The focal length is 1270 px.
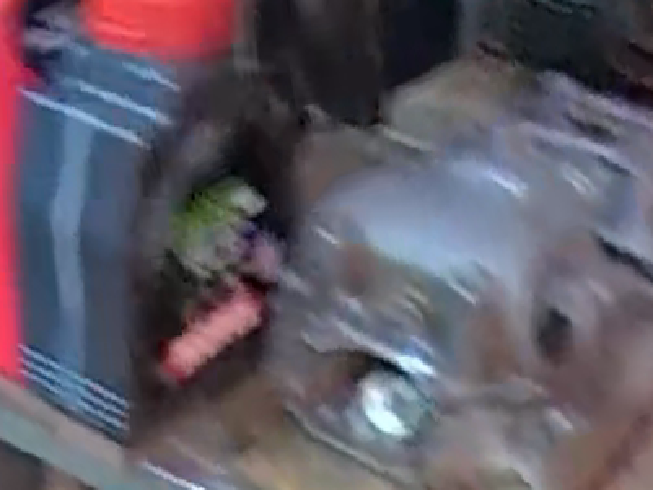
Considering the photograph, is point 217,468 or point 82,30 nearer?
point 82,30

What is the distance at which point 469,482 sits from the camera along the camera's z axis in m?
0.515

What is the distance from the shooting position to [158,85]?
473 mm

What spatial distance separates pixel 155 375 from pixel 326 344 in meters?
0.071

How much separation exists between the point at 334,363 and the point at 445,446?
61mm

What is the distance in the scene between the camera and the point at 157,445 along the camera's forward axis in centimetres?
54.4

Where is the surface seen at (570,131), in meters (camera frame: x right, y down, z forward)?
(0.118, -0.055, 0.609)

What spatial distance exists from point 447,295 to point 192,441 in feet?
0.436

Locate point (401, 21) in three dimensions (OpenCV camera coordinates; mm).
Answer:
(62, -184, 1035)

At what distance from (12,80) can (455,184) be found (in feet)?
0.608

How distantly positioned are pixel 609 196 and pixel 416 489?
6.53 inches

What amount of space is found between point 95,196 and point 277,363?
0.115 m

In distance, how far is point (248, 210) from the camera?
1.733ft

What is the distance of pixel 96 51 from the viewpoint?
0.473 m

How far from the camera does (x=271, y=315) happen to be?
21.29 inches

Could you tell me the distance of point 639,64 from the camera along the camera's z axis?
2.222 ft

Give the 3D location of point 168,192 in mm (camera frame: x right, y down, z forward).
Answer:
(-59, -20, 479)

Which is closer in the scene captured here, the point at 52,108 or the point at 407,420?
the point at 52,108

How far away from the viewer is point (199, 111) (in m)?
0.476

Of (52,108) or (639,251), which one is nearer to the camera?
(52,108)

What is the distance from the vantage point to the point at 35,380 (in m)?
0.558
